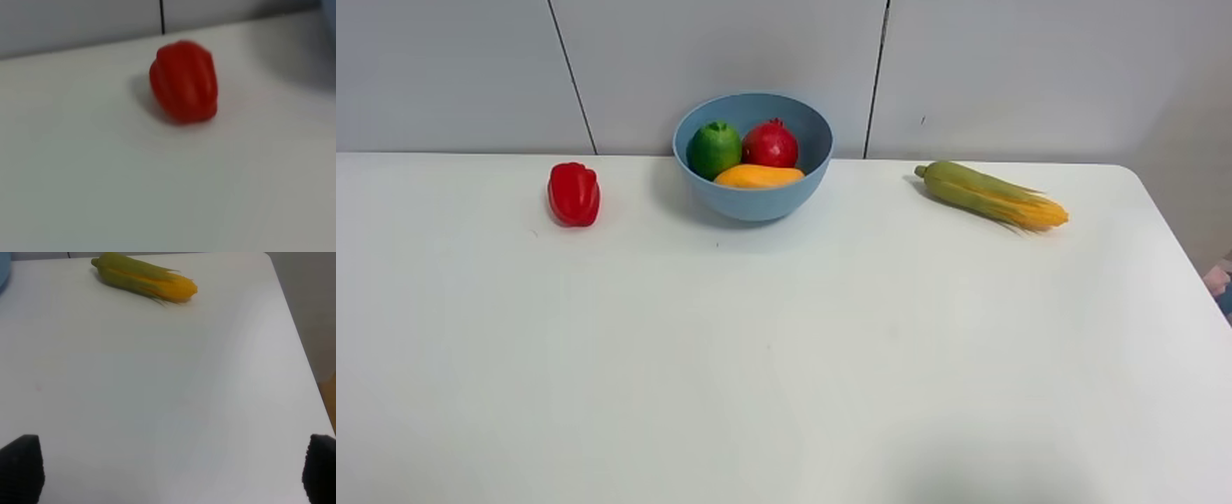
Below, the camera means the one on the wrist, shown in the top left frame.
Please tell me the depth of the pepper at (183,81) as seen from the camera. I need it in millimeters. 536
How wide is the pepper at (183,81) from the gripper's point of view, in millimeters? 64
